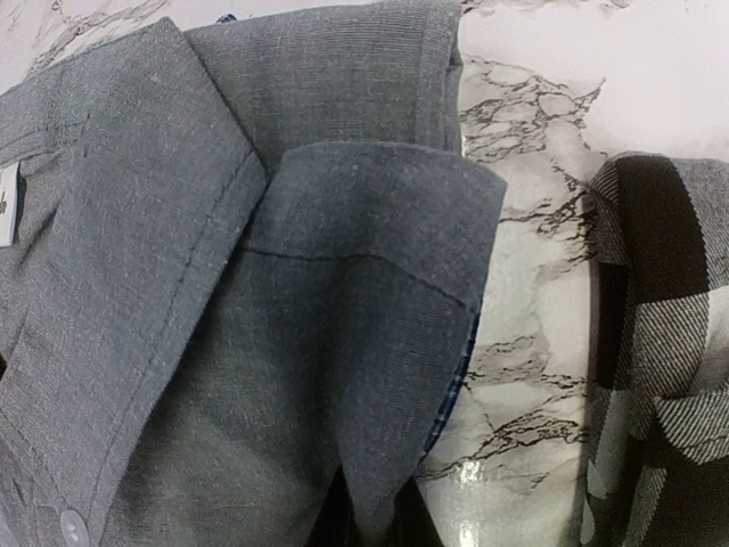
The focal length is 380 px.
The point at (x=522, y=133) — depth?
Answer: It's 10.8 cm away.
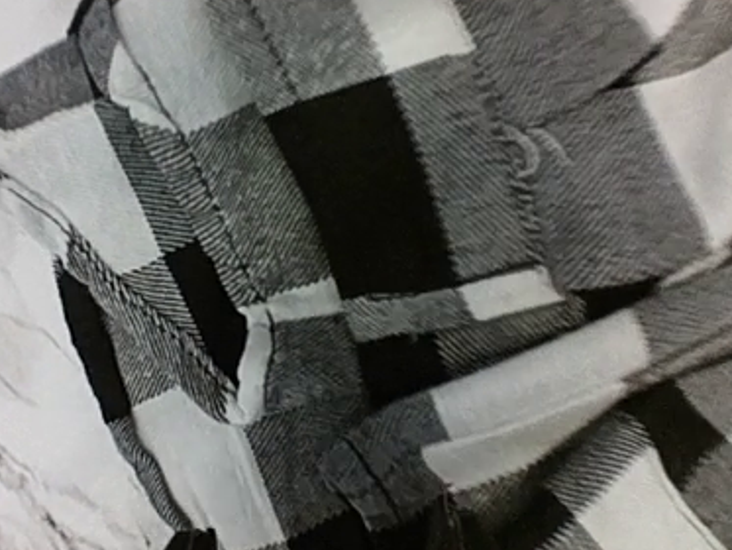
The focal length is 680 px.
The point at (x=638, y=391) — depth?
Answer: It's 11.5 cm away.
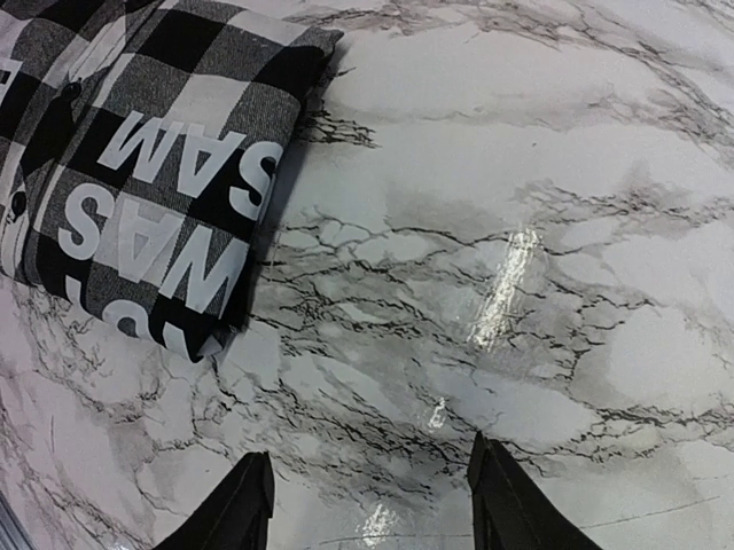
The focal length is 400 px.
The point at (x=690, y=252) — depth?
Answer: It's 13.6 cm away.
